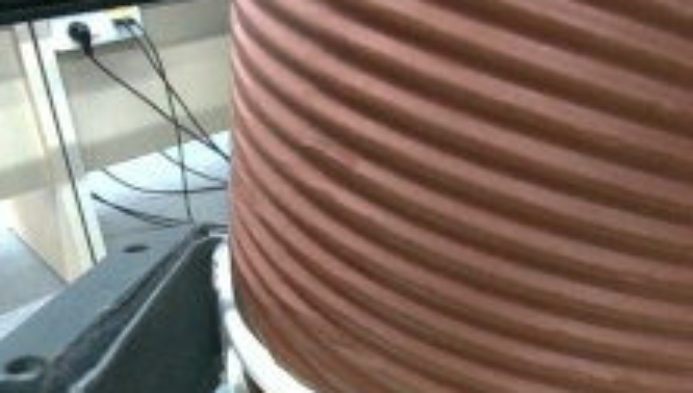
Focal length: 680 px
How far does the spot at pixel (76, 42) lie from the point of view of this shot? It's about 1.36 m away.
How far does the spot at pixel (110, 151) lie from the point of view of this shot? It's about 1.50 m away.
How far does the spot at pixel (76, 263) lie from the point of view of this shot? It's about 1.58 m away.
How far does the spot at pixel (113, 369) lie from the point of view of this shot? It's about 0.07 m away.
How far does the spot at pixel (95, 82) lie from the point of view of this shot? It's about 1.42 m away.
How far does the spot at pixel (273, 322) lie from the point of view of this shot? It's about 0.07 m away.
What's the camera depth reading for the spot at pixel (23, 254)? Roughly 1.86 m from the viewpoint.
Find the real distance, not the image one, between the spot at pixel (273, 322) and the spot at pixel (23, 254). 1.96 m
